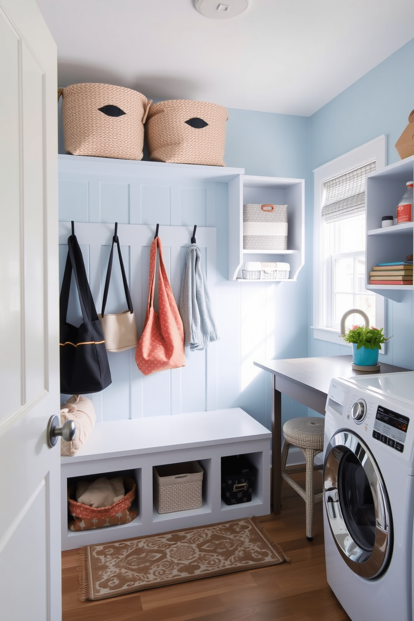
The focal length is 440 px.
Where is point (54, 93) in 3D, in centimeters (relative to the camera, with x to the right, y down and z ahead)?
(-40, -57, 117)

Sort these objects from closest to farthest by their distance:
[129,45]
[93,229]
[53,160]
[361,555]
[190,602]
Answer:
[53,160] → [361,555] → [190,602] → [129,45] → [93,229]

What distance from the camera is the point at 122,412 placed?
2.73 meters

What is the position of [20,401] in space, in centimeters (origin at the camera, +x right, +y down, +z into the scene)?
(-38, 19, 90)

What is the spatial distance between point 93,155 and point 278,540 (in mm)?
2229

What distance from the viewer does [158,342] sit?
8.60 feet

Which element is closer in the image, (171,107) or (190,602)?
(190,602)

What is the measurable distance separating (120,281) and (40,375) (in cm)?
168

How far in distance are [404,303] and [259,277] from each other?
0.89m

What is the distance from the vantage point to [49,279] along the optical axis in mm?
1105

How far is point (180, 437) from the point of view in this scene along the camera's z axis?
241 centimetres

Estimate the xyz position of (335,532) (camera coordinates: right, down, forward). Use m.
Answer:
(0.49, 0.85, 1.69)

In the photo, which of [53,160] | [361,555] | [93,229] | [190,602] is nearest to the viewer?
[53,160]

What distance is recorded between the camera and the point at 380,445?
1406 millimetres

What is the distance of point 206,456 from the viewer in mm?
2381

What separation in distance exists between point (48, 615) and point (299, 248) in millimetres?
2289

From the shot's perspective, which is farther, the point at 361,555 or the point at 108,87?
the point at 108,87

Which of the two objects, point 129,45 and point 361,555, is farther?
point 129,45

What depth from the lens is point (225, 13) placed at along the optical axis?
1873 millimetres

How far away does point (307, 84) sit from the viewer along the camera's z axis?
258 cm

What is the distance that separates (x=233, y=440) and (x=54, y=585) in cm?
138

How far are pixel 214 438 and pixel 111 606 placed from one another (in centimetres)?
89

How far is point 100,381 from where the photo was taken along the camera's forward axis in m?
2.43
